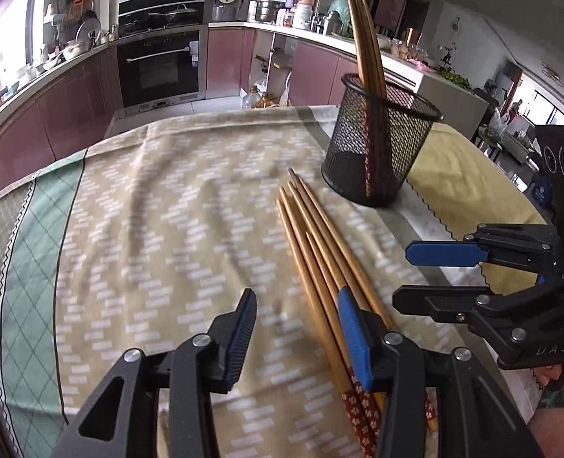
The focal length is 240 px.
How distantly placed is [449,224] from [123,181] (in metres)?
0.332

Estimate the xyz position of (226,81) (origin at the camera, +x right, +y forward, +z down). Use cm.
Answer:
(-57.5, 204.5, -147.3)

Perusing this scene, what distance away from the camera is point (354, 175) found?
19.6 cm

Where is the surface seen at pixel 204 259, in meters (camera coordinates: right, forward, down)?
(-0.052, 0.155, 0.020)

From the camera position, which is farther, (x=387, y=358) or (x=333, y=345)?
(x=333, y=345)

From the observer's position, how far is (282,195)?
0.202m

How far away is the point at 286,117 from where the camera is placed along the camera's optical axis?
0.961 ft

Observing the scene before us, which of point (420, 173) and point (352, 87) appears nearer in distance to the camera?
point (352, 87)

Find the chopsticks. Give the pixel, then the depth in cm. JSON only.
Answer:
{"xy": [318, 250], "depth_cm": 16.7}

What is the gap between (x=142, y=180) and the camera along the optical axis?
0.191 m

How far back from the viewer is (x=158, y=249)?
155mm

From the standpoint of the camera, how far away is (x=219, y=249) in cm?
16.2

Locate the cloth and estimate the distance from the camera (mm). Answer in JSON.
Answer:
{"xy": [145, 223], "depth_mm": 168}

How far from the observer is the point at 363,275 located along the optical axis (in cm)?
15.6

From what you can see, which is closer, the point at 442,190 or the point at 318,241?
the point at 318,241

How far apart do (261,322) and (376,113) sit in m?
0.160

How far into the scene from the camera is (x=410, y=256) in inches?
6.09

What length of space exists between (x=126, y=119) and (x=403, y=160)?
2459 millimetres

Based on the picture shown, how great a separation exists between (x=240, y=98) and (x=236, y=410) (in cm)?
254.7
